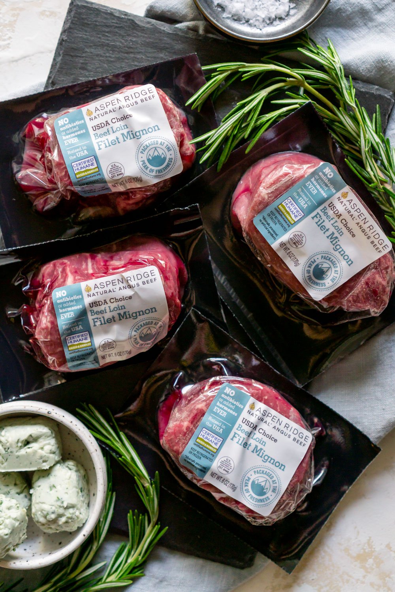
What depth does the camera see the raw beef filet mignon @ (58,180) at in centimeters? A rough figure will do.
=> 42 centimeters, roughly.
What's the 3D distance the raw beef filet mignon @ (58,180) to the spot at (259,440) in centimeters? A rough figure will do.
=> Roughly 17 centimeters in a straight line.
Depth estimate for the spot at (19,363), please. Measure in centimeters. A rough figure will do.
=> Close to 44 centimeters.
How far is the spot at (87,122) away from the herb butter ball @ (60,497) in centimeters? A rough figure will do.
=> It's about 20 centimeters.
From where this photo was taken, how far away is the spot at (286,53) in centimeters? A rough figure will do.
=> About 45 centimeters.
